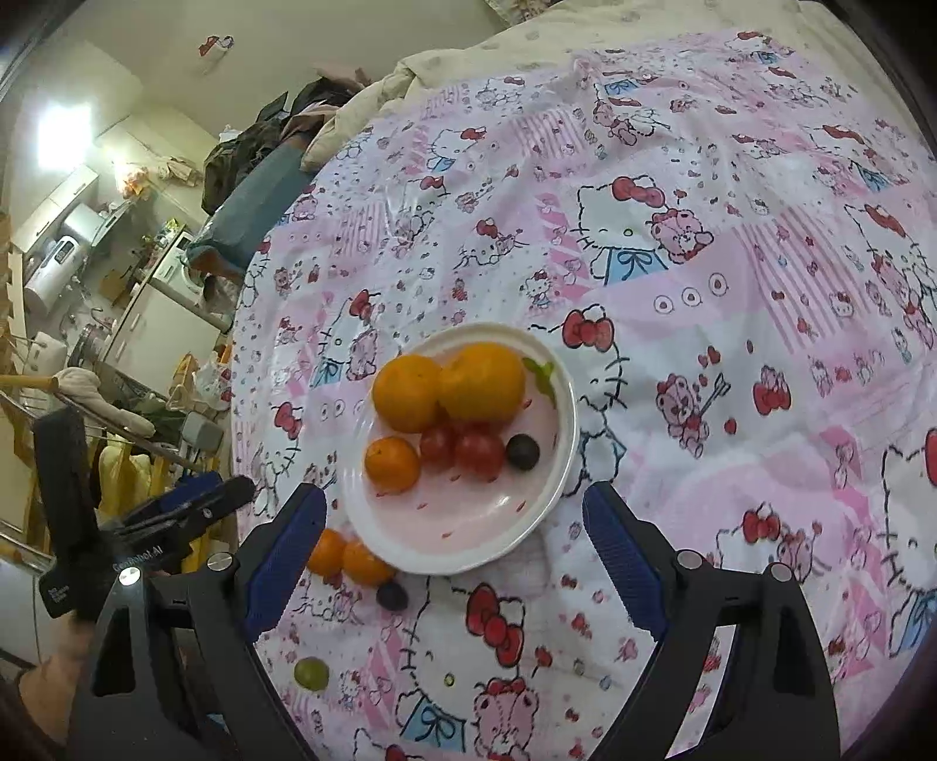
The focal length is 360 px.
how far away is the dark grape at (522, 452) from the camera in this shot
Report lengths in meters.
Around 0.230 m

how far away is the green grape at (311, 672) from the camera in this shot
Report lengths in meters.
Around 0.212 m

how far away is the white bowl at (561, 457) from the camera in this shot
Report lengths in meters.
Around 0.206 m

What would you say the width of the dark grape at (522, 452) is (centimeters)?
Around 2.4 cm

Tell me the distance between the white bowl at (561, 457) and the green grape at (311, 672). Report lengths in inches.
Around 10.4 in

